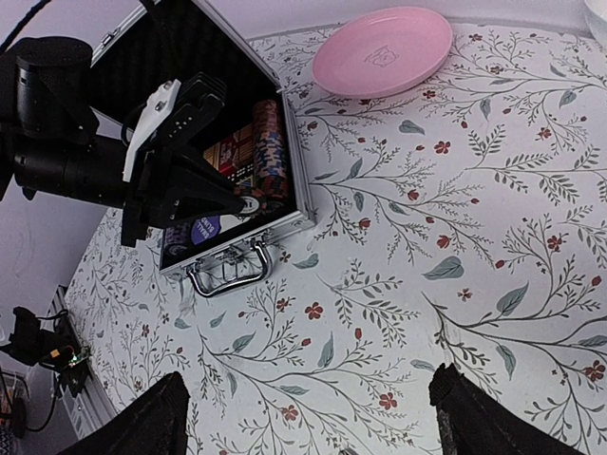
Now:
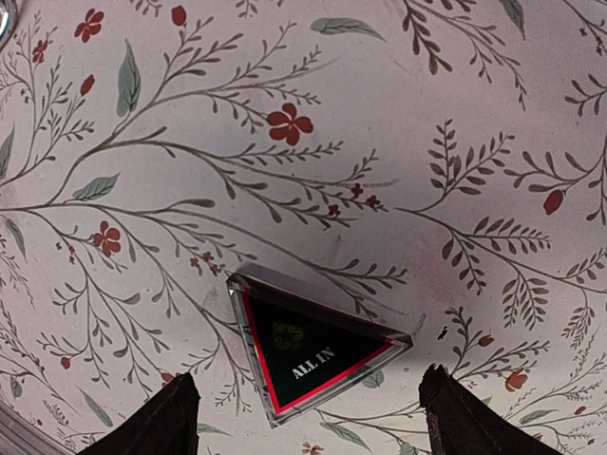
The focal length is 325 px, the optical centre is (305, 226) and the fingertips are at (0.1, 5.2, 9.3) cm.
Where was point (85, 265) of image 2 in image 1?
[271, 418]
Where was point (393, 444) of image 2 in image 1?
out of view
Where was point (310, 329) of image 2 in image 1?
out of view
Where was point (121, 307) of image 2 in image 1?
[281, 444]
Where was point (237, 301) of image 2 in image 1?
out of view
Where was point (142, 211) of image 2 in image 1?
[315, 410]
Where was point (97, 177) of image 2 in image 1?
[297, 385]
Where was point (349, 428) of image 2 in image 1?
out of view
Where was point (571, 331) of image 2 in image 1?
out of view
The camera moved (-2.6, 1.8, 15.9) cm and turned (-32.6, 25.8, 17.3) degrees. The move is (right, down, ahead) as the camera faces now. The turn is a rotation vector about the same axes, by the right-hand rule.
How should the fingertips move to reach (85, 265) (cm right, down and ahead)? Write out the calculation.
In image 1: (271, 418)
Lens distortion: too large to triangulate
Estimated depth ≈ 12.2 cm
Right of the camera ≈ -9.8 cm
Down from the camera ≈ 1.8 cm
Offset = (right, down, depth) − fingertips = (-9.8, 1.8, 12.2) − (0.1, 5.2, 9.3) = (-9.9, -3.4, 2.9) cm
Would closing now pinch that exact spot? no
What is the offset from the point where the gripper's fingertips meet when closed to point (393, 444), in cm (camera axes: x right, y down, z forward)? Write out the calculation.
In image 1: out of view, so can't triangulate
Estimated depth ≈ 12.4 cm
Right of the camera ≈ 4.1 cm
Down from the camera ≈ 10.2 cm
Offset = (right, down, depth) − fingertips = (4.1, 10.2, 12.4) − (0.1, 5.2, 9.3) = (4.0, 5.0, 3.1) cm
Would closing now pinch that exact spot? no
